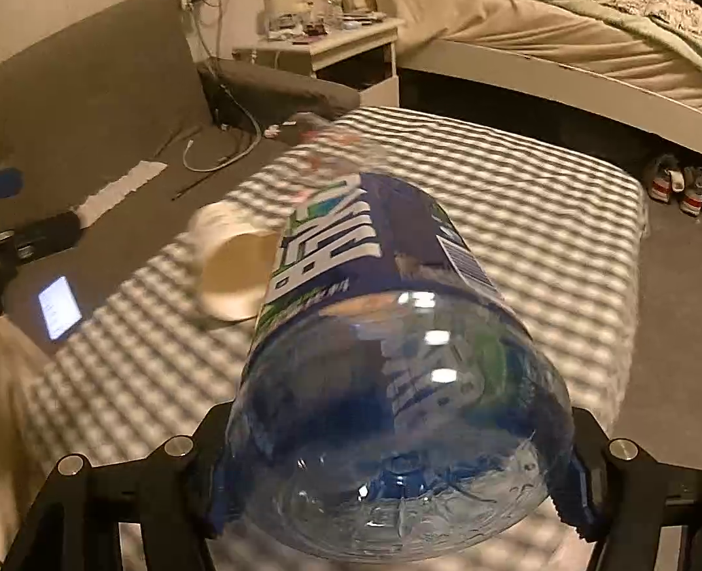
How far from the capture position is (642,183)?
1.176 meters

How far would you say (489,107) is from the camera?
59.84 inches

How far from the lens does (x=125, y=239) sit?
749mm

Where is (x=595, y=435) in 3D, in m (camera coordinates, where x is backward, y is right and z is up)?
(-0.074, 0.054, -0.035)

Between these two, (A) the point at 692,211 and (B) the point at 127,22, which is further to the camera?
(A) the point at 692,211

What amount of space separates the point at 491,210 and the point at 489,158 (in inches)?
3.82

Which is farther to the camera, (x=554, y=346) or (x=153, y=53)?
(x=153, y=53)

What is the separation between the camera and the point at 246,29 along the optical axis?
3.867 feet

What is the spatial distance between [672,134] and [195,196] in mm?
1384

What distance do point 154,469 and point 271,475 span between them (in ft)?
0.084

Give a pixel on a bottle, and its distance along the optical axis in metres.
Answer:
(402, 411), 0.067 metres

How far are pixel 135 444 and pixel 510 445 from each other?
0.859 feet

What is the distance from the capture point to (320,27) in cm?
110.5

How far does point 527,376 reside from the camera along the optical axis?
7.1cm

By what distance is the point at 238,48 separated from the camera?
1157 millimetres

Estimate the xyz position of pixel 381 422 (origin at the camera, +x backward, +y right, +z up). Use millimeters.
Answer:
(-67, 5, -24)

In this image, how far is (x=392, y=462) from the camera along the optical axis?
7.1 centimetres

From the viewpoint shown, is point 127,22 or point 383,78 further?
point 383,78
